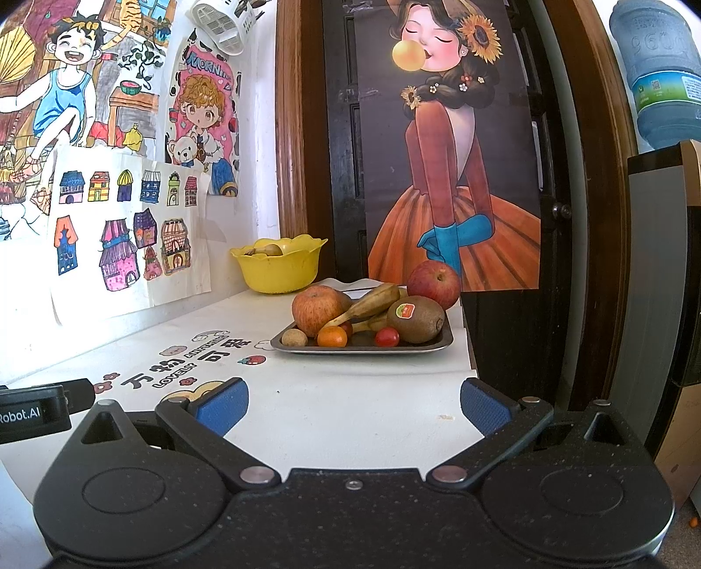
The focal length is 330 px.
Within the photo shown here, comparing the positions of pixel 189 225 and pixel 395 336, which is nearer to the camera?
pixel 395 336

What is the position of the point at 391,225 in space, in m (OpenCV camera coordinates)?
(0.121, -0.245, 1.029)

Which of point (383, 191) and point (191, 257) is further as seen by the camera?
point (383, 191)

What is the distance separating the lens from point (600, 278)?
31.03 inches

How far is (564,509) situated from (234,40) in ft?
2.968

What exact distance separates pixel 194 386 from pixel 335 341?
161mm

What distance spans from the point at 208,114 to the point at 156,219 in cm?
29.6

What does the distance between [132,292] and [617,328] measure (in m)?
1.095

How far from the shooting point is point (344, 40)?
889mm

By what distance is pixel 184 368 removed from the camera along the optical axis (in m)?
0.330

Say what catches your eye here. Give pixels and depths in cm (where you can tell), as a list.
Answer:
- white table (351, 394): 27.4 cm
- metal tray (432, 344)
- kiwi (416, 319): 35.7 cm
- yellow bowl (281, 269): 67.1 cm

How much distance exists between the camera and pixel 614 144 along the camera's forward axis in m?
0.588

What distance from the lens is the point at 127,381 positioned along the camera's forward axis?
292 mm

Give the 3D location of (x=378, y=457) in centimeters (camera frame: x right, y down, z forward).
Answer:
(1.6, 9.8, 19.1)

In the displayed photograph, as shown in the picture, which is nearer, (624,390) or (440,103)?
(624,390)

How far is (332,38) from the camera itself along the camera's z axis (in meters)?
0.889

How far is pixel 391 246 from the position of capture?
1.045 m

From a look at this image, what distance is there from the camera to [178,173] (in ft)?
1.790
